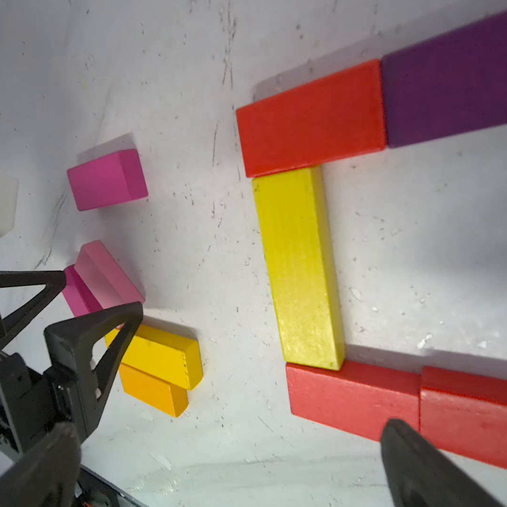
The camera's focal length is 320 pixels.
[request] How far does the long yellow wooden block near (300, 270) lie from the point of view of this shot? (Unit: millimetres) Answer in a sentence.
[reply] The depth of the long yellow wooden block near (300, 270) is 147 mm.
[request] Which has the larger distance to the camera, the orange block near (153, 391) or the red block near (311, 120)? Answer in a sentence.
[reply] Of the pair the orange block near (153, 391) and the red block near (311, 120), the one farther out is the orange block.
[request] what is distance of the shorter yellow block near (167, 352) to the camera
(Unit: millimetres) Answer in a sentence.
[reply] The range from the camera to the shorter yellow block near (167, 352) is 222 mm.
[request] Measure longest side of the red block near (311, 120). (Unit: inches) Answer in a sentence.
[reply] The overall length of the red block near (311, 120) works out to 2.3 in.
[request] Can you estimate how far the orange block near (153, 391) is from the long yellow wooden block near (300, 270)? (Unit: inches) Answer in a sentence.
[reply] Measured point to point, the long yellow wooden block near (300, 270) and the orange block near (153, 391) are 6.4 in apart.
